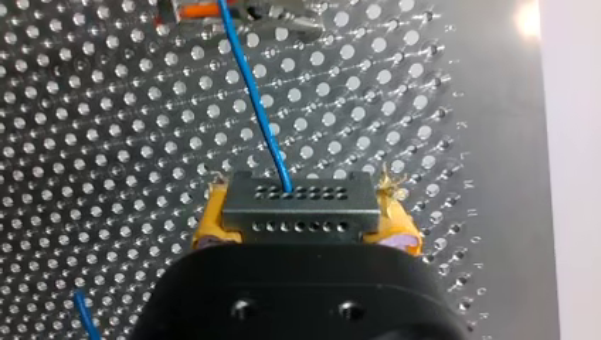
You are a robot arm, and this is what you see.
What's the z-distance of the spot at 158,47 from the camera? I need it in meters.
0.298 meters
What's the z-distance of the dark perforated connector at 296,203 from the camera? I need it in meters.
0.119 meters
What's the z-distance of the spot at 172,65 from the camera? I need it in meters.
0.300 meters
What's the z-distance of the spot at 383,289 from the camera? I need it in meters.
0.077 meters
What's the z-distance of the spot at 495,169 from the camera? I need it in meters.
0.279 meters
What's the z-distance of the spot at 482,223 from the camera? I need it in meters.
0.290 meters
